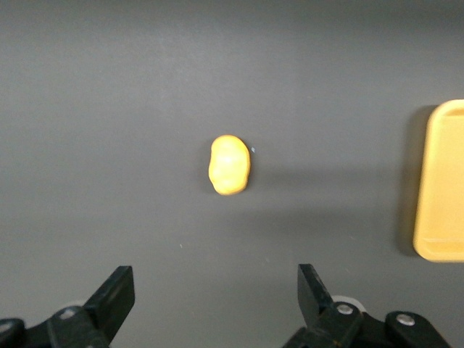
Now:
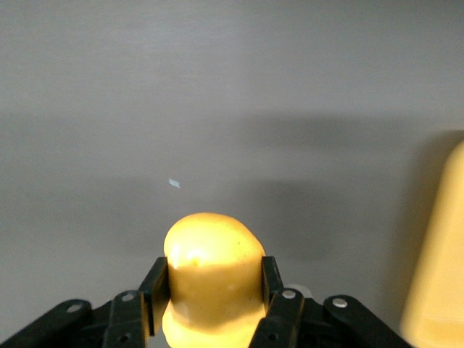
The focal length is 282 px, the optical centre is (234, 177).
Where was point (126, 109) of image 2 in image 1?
[224, 104]
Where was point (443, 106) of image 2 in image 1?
[415, 93]
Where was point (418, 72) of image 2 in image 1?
[398, 75]
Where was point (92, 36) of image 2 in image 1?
[207, 62]
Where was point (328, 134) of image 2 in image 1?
[348, 114]
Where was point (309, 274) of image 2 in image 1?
[342, 211]
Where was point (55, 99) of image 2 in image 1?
[180, 100]
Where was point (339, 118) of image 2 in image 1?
[354, 104]
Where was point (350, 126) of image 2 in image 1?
[361, 108]
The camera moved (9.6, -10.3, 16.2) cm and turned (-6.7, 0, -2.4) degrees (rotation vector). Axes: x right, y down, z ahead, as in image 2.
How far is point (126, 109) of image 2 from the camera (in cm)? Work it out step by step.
In image 1: (224, 104)
Lens distortion: small
Corrected for the turn = (224, 104) rotated by (6.7, 0, 2.4) degrees = (228, 67)
Shift in x = 228 − 126 = 102 px
Pixels from centre = 228 − 234 = -6 px
Depth = (focal length × move right − pixels from centre × move ahead) ÷ shift = (282 × 9.6 − (-6) × 16.2) ÷ 102 = (2707.2 − (-97.2)) ÷ 102 = 2804.4 ÷ 102 = 27.5 cm
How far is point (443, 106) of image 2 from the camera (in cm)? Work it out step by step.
In image 1: (415, 93)
Lens distortion: small
Corrected for the turn = (415, 93) rotated by (6.7, 0, 2.4) degrees = (427, 64)
Shift in y = 64 − 106 = -42 px
Pixels from centre = 64 − 177 = -113 px
Depth = (focal length × move down − pixels from centre × move ahead) ÷ shift = (282 × (-10.3) − (-113) × 16.2) ÷ (-42) = (-2904.6 − (-1830.6)) ÷ (-42) = -1074 ÷ (-42) = 25.6 cm
